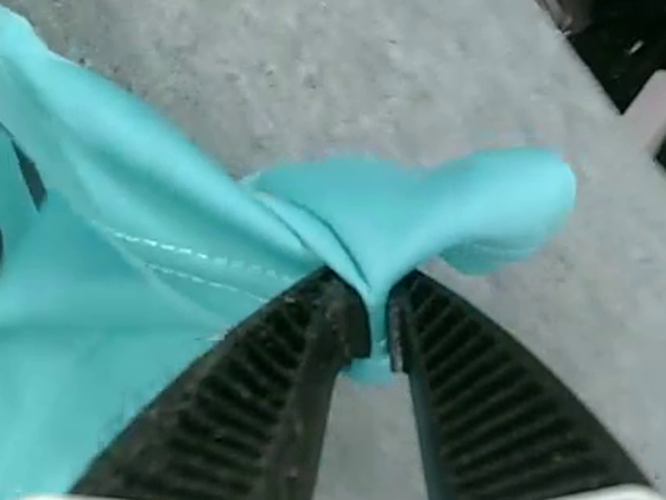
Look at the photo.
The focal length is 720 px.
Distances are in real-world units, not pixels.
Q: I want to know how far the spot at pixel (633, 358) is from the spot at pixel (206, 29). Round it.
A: 22 cm.
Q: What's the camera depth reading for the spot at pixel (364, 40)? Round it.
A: 26 cm.
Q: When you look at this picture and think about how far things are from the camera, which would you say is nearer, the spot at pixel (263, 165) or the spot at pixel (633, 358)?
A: The spot at pixel (263, 165).
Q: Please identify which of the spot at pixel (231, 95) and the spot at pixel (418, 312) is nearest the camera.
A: The spot at pixel (418, 312).
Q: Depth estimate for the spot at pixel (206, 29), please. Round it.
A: 24 cm.
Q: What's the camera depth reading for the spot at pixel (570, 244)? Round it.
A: 29 cm.
